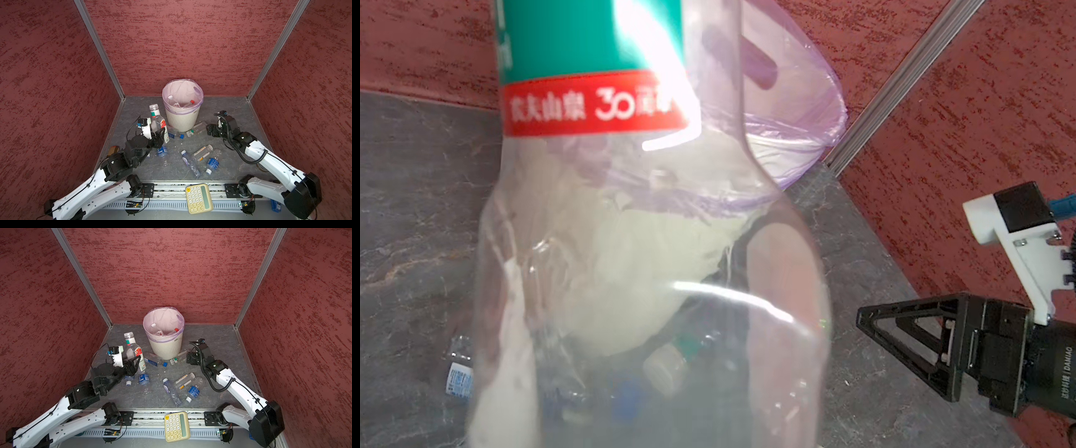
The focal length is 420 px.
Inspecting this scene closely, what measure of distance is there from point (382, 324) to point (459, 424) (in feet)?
0.37

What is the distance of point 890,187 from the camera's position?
3.060 feet

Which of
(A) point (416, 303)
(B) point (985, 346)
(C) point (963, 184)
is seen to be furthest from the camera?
(C) point (963, 184)

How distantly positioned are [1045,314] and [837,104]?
7.44 inches

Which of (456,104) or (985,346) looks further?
(456,104)

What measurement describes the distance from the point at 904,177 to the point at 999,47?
25.1 cm

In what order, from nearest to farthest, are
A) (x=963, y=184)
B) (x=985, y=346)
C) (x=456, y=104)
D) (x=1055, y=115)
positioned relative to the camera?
(x=985, y=346) < (x=456, y=104) < (x=1055, y=115) < (x=963, y=184)

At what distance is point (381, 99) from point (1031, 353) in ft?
2.33

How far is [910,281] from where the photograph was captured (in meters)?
0.90

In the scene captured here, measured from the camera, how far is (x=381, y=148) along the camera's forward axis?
444 millimetres

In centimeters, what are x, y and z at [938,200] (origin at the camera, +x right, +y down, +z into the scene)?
(39.6, -4.3, 85.6)

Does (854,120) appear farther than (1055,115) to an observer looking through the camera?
Yes

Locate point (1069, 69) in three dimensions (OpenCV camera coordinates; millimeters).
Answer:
(509, -217, 707)

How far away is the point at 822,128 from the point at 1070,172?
0.60 meters

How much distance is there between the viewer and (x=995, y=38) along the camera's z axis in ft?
2.58

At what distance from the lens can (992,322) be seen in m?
0.31

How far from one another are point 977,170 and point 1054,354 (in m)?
0.57

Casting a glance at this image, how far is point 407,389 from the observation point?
323 millimetres

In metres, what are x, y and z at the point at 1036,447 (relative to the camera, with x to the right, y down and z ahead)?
(0.463, 0.308, 0.732)

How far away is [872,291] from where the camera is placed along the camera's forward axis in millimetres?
753

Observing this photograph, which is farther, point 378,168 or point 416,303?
point 378,168

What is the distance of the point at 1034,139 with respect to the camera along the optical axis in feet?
2.43

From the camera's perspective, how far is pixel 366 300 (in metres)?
0.34
